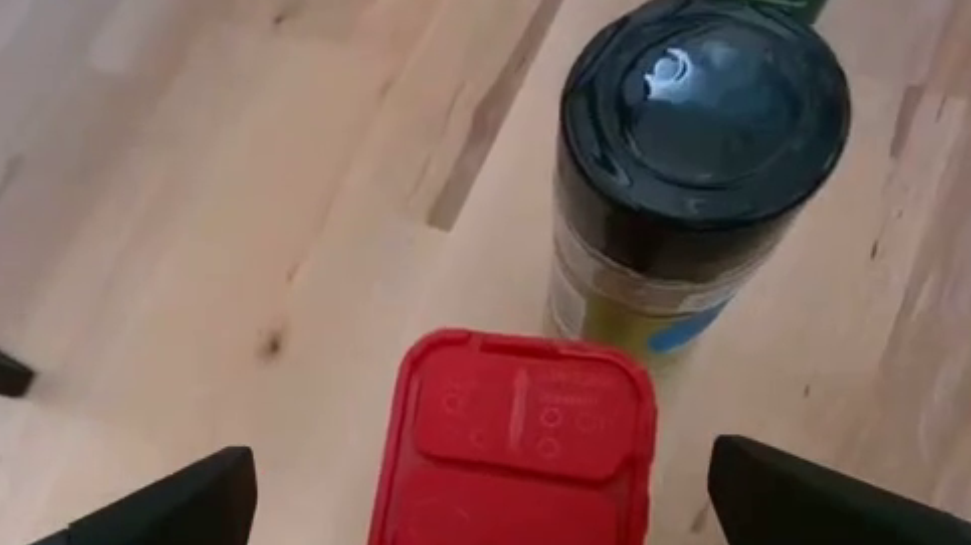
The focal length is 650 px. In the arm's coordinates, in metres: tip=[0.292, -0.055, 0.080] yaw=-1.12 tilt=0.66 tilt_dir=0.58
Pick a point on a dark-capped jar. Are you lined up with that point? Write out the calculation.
Dark-capped jar: pixel (696, 163)
Where the gripper would land if it went straight down: (480, 481)
Gap right in the image ≈ 0.037 m
Gap up in the image ≈ 0.046 m
Image right, in the arm's axes = (cos(yaw), sin(yaw)) = (cos(-1.12), sin(-1.12)) = (0.436, -0.900)
Image up, in the arm's axes = (-sin(yaw), cos(yaw)) = (0.900, 0.436)
Move = gap right * image right + gap up * image up = 0.037 * (0.436, -0.900) + 0.046 * (0.900, 0.436) = (0.058, -0.013) m
Target = tip + move = (0.292, -0.055) + (0.058, -0.013) = (0.350, -0.068) m
Length of the move = sqrt(0.058^2 + (-0.013)^2) = 0.059 m
Lined up (within 0.02 m)? 0.059 >= 0.02, so no
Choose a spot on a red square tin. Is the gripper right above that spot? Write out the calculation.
Red square tin: pixel (505, 519)
Where the gripper would land if it went straight down: (480, 481)
Gap right in the image ≈ 0.005 m
Gap up in the image ≈ -0.007 m
Image right, in the arm's axes = (cos(yaw), sin(yaw)) = (cos(-1.12), sin(-1.12)) = (0.436, -0.900)
Image up, in the arm's axes = (-sin(yaw), cos(yaw)) = (0.900, 0.436)
Move = gap right * image right + gap up * image up = 0.005 * (0.436, -0.900) + (-0.007) * (0.900, 0.436) = (-0.004, -0.008) m
Target = tip + move = (0.292, -0.055) + (-0.004, -0.008) = (0.288, -0.063) m
Length of the move = sqrt((-0.004)^2 + (-0.008)^2) = 0.009 m
Lined up (within 0.02 m)? 0.009 < 0.02, so yes
